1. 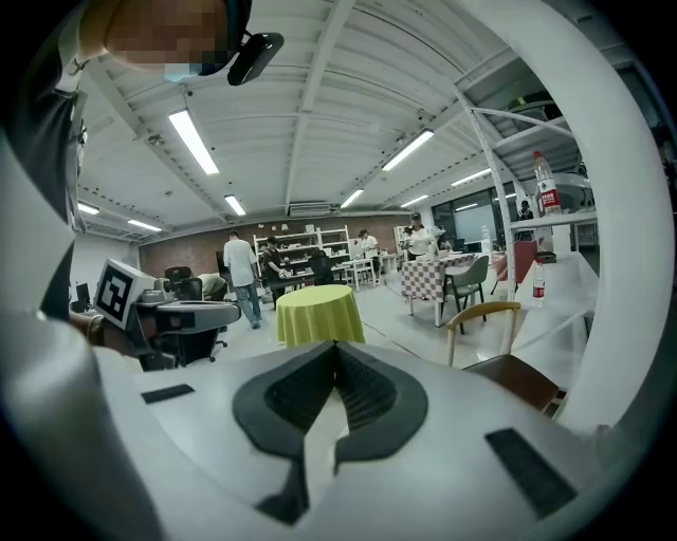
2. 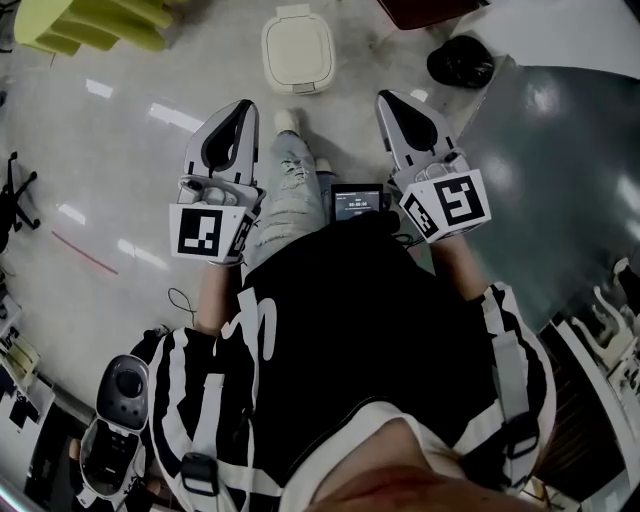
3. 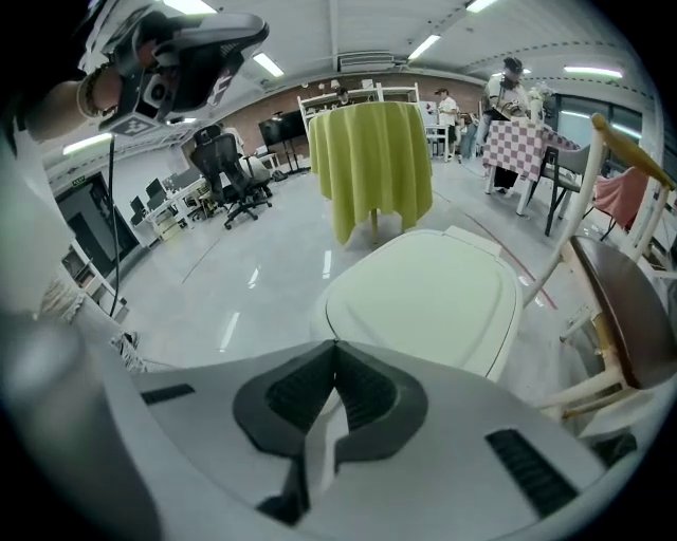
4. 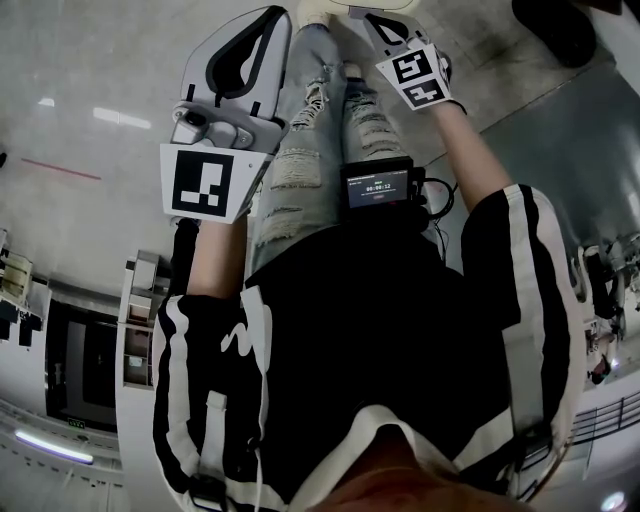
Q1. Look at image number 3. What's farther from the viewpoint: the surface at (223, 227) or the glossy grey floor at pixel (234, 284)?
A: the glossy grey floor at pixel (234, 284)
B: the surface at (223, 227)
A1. B

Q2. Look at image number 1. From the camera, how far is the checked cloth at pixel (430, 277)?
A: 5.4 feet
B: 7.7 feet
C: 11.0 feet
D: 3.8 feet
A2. A

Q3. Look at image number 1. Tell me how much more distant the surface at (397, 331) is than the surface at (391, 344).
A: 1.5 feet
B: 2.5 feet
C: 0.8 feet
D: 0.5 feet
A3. C

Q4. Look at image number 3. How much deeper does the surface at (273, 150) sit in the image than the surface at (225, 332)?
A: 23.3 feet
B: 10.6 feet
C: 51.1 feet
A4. B

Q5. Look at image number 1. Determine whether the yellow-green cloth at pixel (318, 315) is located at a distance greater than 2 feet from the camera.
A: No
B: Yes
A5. B

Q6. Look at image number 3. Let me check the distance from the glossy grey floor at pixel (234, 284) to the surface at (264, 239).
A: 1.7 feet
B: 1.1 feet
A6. A

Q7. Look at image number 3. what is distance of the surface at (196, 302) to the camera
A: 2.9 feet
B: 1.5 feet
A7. A

